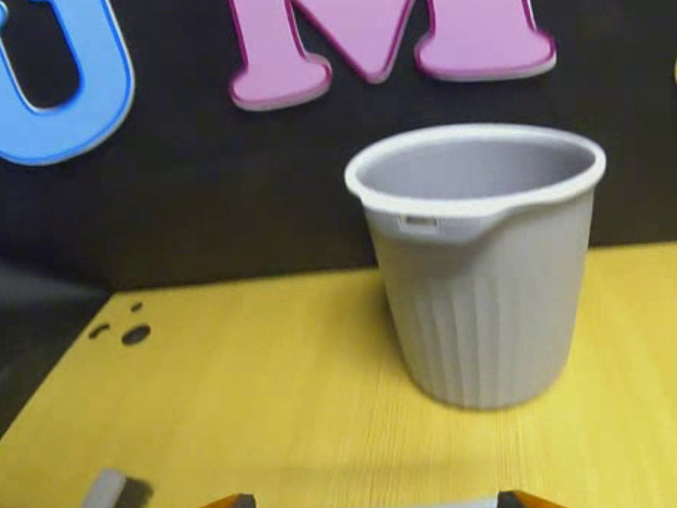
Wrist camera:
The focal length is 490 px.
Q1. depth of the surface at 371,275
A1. 25.3 inches

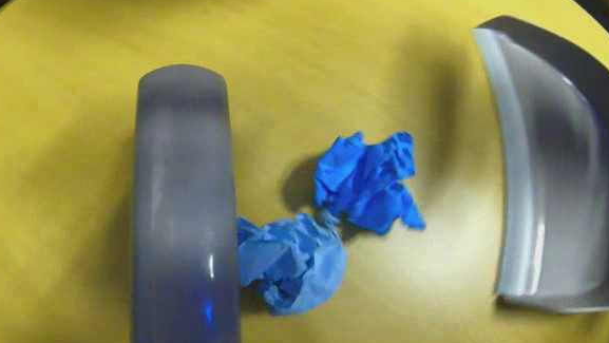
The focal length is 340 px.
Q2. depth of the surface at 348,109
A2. 6.9 inches

